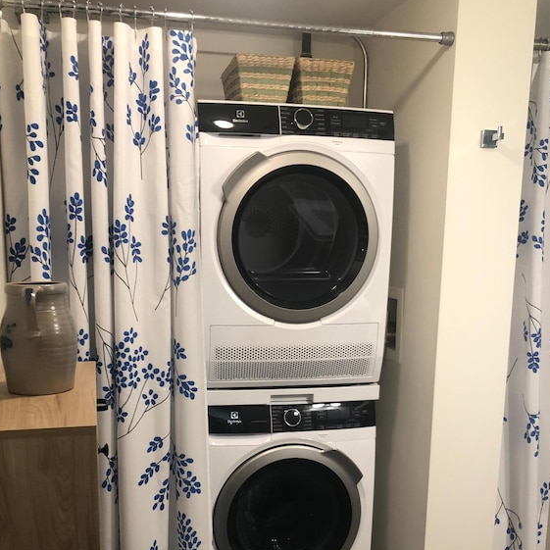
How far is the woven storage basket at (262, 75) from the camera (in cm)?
212.3
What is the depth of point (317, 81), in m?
2.18
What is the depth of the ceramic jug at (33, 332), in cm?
138.5
